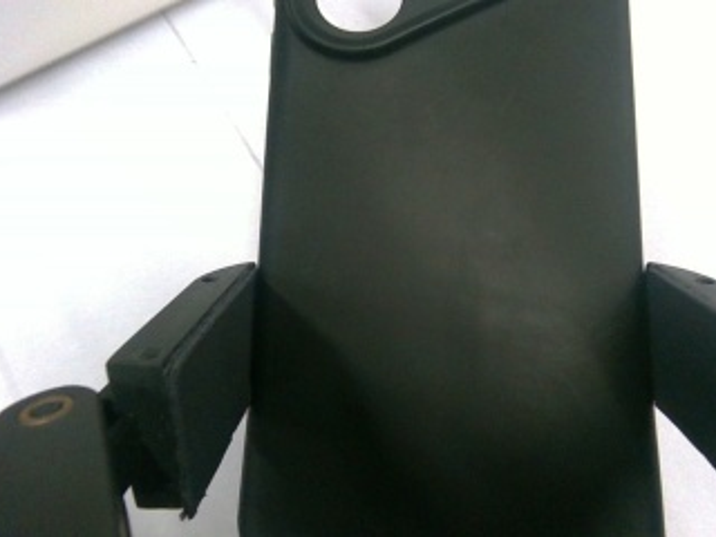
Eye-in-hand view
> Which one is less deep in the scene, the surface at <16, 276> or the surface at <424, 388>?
The surface at <424, 388> is nearer the lens.
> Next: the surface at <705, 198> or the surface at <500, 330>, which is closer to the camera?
The surface at <500, 330> is nearer.
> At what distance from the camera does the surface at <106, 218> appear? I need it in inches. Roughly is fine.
Maybe 6 inches.
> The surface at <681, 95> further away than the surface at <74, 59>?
No
